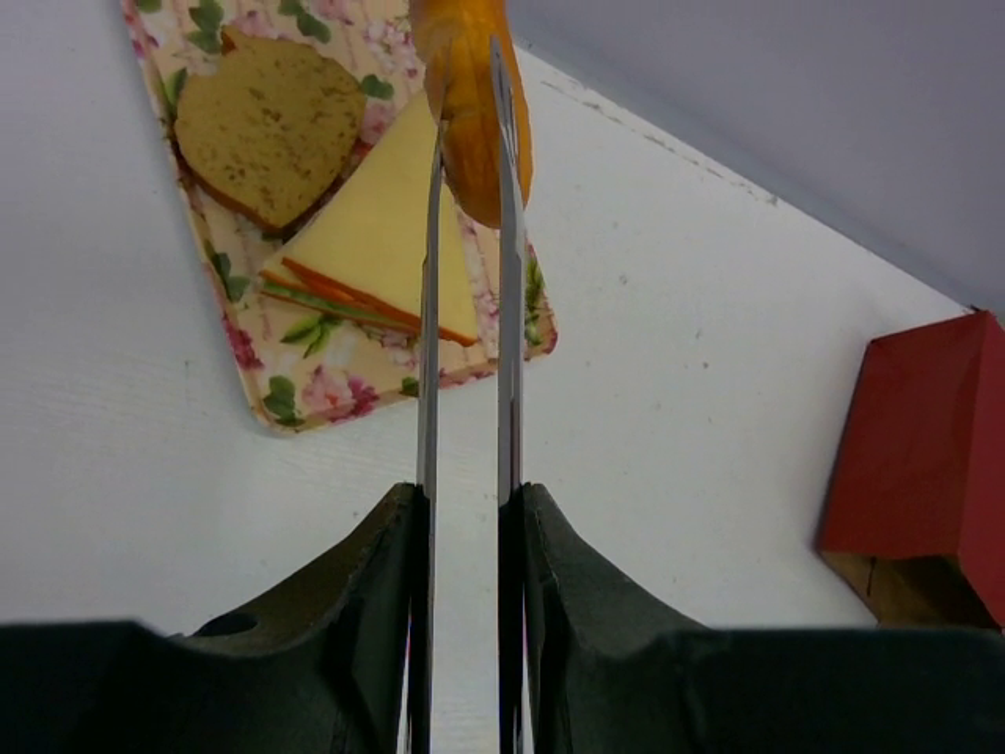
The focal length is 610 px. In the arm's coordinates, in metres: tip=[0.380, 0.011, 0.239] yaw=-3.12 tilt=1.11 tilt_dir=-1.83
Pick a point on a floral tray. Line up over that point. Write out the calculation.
Floral tray: pixel (316, 369)
Spot straight below the gripper: (294, 495)
Error right in the picture: about 0.007 m
Error up in the picture: about 0.073 m
Picture right, in the arm's axes = (cos(yaw), sin(yaw)) = (cos(-3.12), sin(-3.12)) = (-1.000, -0.022)
Picture up, in the arm's axes = (-sin(yaw), cos(yaw)) = (0.022, -1.000)
Move = error right * picture right + error up * picture up = 0.007 * (-1.000, -0.022) + 0.073 * (0.022, -1.000) = (-0.005, -0.073) m
New position = tip + move = (0.380, 0.011) + (-0.005, -0.073) = (0.375, -0.062) m
Distance to move = sqrt((-0.005)^2 + (-0.073)^2) = 0.073 m
Lined up already (within 0.02 m)? 0.073 >= 0.02, so no
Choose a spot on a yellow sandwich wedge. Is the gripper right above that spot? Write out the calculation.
Yellow sandwich wedge: pixel (350, 266)
Spot straight below the gripper: (294, 495)
Error right in the picture: about 0.011 m
Error up in the picture: about 0.119 m
Picture right, in the arm's axes = (cos(yaw), sin(yaw)) = (cos(-3.12), sin(-3.12)) = (-1.000, -0.022)
Picture up, in the arm's axes = (-sin(yaw), cos(yaw)) = (0.022, -1.000)
Move = error right * picture right + error up * picture up = 0.011 * (-1.000, -0.022) + 0.119 * (0.022, -1.000) = (-0.008, -0.119) m
New position = tip + move = (0.380, 0.011) + (-0.008, -0.119) = (0.372, -0.108) m
Distance to move = sqrt((-0.008)^2 + (-0.119)^2) = 0.119 m
Lined up (within 0.02 m)? 0.119 >= 0.02, so no
